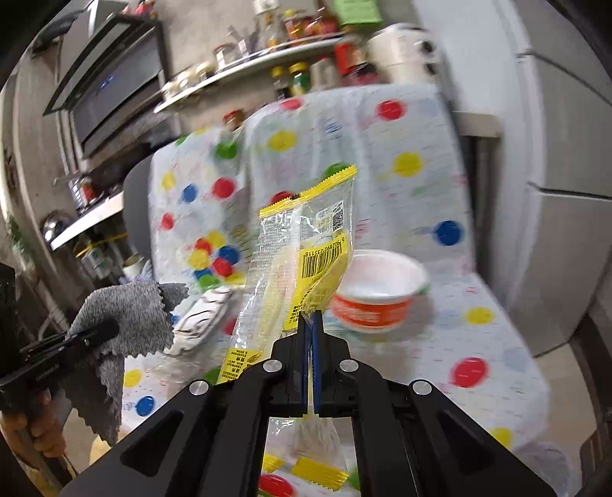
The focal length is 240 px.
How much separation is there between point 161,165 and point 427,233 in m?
0.58

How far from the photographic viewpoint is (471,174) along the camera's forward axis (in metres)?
0.42

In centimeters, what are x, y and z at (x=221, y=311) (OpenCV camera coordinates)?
(-14.7, 8.6, 37.5)

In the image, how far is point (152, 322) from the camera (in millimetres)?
171

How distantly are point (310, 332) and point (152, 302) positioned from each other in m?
0.16

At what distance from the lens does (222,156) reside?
387mm

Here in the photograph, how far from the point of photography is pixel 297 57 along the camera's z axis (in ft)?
1.92

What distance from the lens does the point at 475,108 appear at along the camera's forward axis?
404 millimetres

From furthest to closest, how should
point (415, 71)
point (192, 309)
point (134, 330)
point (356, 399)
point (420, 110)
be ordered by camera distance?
1. point (415, 71)
2. point (192, 309)
3. point (420, 110)
4. point (134, 330)
5. point (356, 399)

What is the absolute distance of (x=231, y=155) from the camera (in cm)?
38.8

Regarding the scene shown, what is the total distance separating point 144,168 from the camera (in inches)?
18.44

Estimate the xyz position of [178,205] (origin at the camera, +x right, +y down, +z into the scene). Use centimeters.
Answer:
(-28.1, -11.9, 44.7)

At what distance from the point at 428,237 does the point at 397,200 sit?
8.3 cm

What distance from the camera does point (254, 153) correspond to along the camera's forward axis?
1.268 ft

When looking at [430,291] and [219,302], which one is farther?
[219,302]

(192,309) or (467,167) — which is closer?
(467,167)

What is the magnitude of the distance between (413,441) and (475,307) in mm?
324

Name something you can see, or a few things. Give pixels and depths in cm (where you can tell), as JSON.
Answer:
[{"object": "dotted table cover", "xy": [489, 344], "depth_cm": 22.4}, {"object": "clear yellow wrapper", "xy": [301, 263]}]
